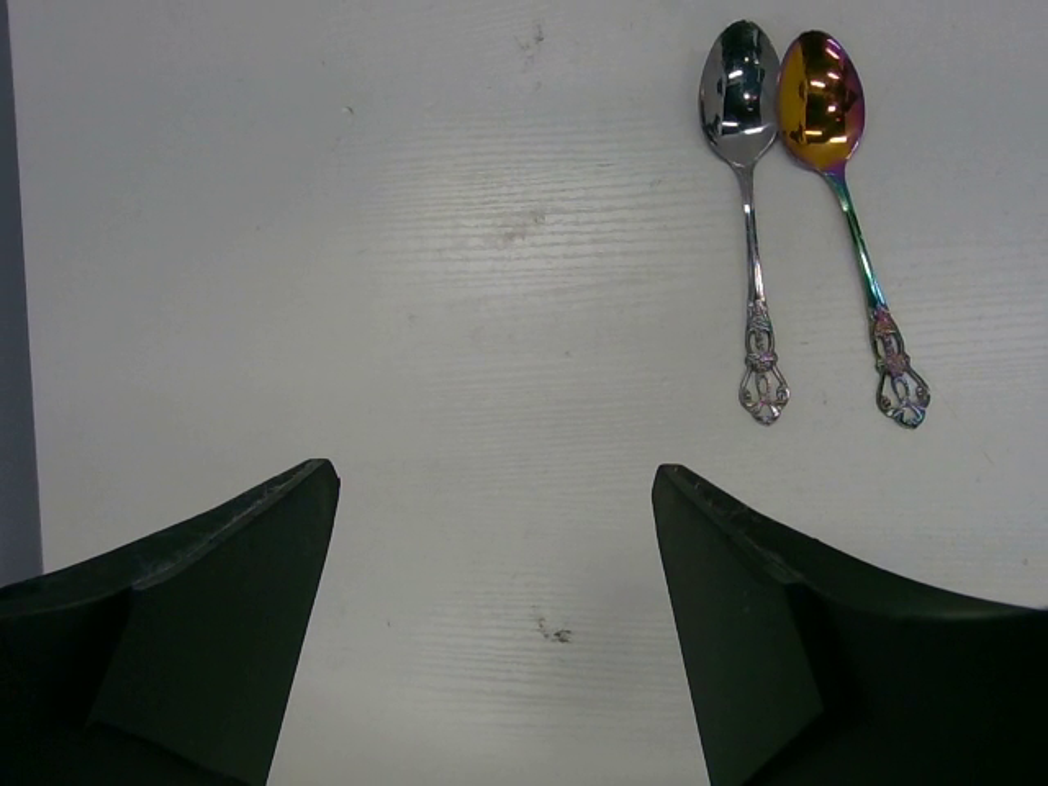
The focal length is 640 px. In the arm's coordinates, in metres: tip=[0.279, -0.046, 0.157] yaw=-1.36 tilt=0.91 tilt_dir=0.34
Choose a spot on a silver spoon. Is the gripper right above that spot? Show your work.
Silver spoon: at (737, 94)
Where the gripper would land: (556, 444)
Offset right in the picture ≈ 0.076 m
Offset up in the picture ≈ 0.143 m
Picture right, in the arm's axes = (cos(yaw), sin(yaw)) = (cos(-1.36), sin(-1.36)) = (0.209, -0.978)
Picture up, in the arm's axes = (-sin(yaw), cos(yaw)) = (0.978, 0.209)
Move = offset right × picture right + offset up × picture up = 0.076 × (0.209, -0.978) + 0.143 × (0.978, 0.209) = (0.156, -0.044) m
New position = tip + move = (0.279, -0.046) + (0.156, -0.044) = (0.435, -0.090) m
Distance to move = √(0.156² + (-0.044)²) = 0.162 m
Lined up (within 0.02 m)? 0.162 ≥ 0.02, so no
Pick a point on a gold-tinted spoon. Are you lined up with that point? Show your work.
Gold-tinted spoon: at (821, 89)
Where the gripper would land: (556, 444)
Offset right in the picture ≈ 0.107 m
Offset up in the picture ≈ 0.143 m
Picture right, in the arm's axes = (cos(yaw), sin(yaw)) = (cos(-1.36), sin(-1.36)) = (0.209, -0.978)
Picture up, in the arm's axes = (-sin(yaw), cos(yaw)) = (0.978, 0.209)
Move = offset right × picture right + offset up × picture up = 0.107 × (0.209, -0.978) + 0.143 × (0.978, 0.209) = (0.162, -0.075) m
New position = tip + move = (0.279, -0.046) + (0.162, -0.075) = (0.441, -0.121) m
Distance to move = √(0.162² + (-0.075)²) = 0.179 m
Lined up (within 0.02 m)? 0.179 ≥ 0.02, so no
